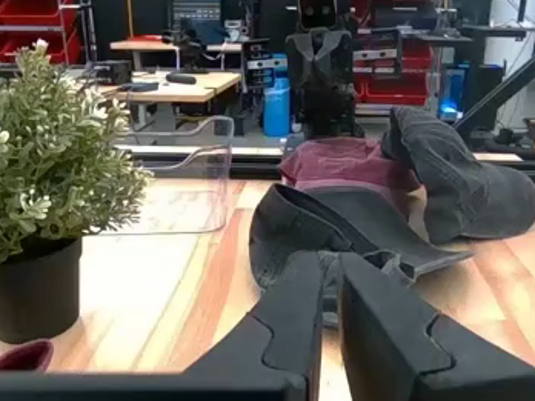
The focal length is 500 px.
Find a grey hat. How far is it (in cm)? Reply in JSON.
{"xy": [485, 202], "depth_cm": 55.3}
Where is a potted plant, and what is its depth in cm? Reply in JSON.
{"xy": [2, 177], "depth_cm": 31.2}
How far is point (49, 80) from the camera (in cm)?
36.9
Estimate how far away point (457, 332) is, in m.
0.069
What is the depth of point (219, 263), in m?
0.523
